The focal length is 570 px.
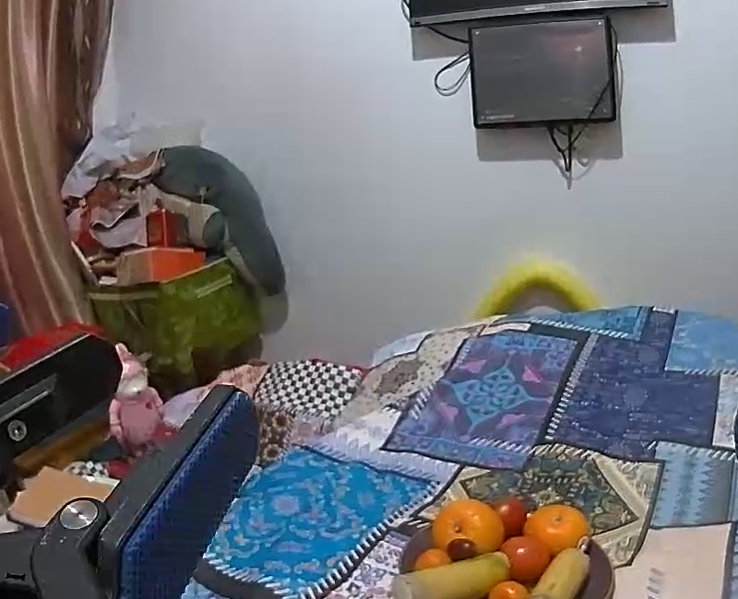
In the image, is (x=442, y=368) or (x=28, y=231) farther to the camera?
(x=28, y=231)

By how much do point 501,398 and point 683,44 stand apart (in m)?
1.140

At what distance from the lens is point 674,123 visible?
1.319 meters

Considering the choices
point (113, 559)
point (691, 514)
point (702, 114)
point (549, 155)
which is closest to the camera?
point (113, 559)

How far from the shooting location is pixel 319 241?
6.175 ft

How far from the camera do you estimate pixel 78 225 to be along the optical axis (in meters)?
1.811

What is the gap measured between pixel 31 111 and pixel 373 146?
121.4 centimetres

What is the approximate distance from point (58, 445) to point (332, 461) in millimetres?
699

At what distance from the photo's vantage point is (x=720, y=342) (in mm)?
739

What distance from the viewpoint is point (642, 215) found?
56.46 inches

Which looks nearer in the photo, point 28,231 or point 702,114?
point 702,114

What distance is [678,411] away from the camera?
0.644 metres

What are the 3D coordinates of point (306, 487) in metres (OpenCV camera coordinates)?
(-0.082, 0.225, 0.663)

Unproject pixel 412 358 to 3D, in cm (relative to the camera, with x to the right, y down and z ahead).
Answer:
(7.4, 10.1, 98.2)

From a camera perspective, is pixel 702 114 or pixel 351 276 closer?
pixel 702 114

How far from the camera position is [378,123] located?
168.2 cm

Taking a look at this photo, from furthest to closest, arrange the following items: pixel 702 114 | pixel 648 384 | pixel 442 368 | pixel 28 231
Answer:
pixel 28 231
pixel 702 114
pixel 442 368
pixel 648 384

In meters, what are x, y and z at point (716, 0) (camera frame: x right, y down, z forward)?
(0.900, -0.799, 1.160)

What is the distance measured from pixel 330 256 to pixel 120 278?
695mm

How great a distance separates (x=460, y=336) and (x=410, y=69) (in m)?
0.977

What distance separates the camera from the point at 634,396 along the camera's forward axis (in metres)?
0.694

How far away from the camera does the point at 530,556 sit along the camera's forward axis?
0.455m

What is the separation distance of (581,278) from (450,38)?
0.802m
